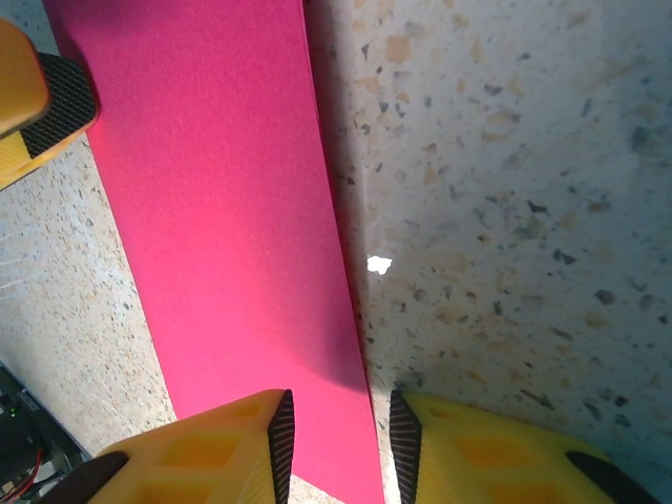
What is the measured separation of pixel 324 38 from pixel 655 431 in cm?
8.2

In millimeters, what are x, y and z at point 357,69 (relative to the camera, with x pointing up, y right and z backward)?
(32, 3, -70)

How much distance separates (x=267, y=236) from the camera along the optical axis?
9.4cm

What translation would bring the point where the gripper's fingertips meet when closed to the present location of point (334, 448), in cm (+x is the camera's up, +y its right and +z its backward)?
(-1.7, -0.2, -1.8)

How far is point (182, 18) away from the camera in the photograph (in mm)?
87

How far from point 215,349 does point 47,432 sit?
0.360m

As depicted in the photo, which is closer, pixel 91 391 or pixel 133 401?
pixel 133 401

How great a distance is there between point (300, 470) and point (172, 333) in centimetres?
6.3

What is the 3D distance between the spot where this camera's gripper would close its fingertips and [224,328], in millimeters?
46

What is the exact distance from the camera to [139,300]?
0.527ft

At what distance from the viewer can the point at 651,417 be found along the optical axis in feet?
0.198

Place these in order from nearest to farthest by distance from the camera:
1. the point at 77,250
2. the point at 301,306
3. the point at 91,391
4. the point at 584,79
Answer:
the point at 584,79 < the point at 301,306 < the point at 77,250 < the point at 91,391

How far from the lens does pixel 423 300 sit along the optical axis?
3.08 inches

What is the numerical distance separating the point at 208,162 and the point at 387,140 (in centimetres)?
4.7

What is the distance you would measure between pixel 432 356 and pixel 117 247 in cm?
12.9

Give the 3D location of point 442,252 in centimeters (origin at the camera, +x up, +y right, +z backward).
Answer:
(0.1, 1.8, -7.2)

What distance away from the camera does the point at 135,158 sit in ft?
0.378

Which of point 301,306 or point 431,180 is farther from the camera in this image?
point 301,306

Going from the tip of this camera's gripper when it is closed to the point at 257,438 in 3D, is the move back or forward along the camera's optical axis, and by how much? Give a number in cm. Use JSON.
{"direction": "back", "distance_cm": 2.7}

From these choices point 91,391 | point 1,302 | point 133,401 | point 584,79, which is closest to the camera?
point 584,79

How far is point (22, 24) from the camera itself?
0.139 metres

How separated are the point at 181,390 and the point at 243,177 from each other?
10.5cm

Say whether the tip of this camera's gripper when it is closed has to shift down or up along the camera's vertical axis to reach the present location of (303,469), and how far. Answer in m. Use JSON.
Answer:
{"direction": "down", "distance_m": 0.032}

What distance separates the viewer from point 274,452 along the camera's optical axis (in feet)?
0.230

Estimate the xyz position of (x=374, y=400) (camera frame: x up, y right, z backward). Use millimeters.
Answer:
(-34, 9, -97)

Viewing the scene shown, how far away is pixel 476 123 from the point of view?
0.200 ft
